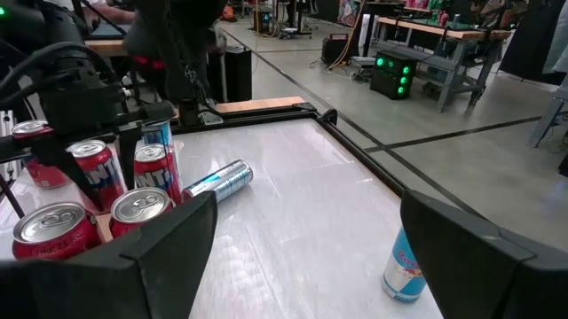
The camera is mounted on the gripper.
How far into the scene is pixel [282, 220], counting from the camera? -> about 51.7 cm
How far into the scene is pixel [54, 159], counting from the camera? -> about 28.3 cm
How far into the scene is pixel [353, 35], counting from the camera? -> about 489.0 cm
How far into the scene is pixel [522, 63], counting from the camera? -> about 462.4 cm
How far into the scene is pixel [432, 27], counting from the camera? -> about 319.1 cm
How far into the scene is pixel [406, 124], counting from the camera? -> about 315.1 cm
